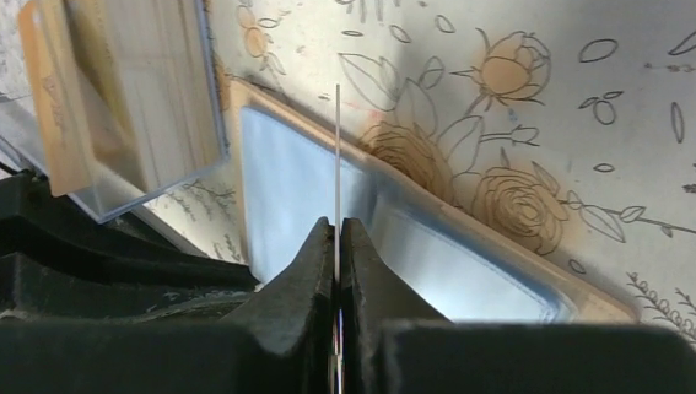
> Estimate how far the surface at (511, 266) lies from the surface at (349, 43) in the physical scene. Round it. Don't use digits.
eight centimetres
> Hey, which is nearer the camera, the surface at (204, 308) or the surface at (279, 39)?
the surface at (279, 39)
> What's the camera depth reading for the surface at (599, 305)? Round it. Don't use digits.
fourteen centimetres
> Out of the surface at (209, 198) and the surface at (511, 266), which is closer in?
the surface at (511, 266)
